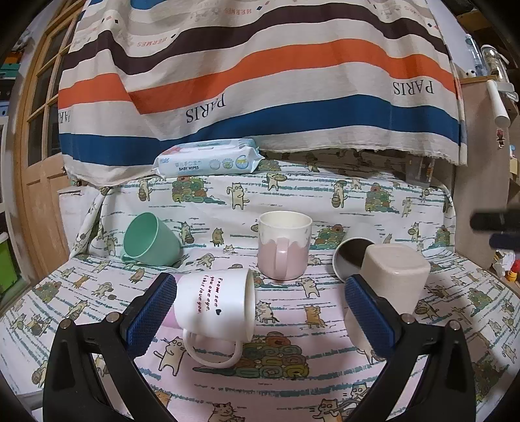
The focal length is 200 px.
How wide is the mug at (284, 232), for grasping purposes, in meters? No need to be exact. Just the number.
0.08
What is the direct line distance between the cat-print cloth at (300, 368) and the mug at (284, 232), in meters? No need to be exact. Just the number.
0.17
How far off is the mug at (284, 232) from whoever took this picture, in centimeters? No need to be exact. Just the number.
27
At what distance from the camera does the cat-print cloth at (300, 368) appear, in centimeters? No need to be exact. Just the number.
15
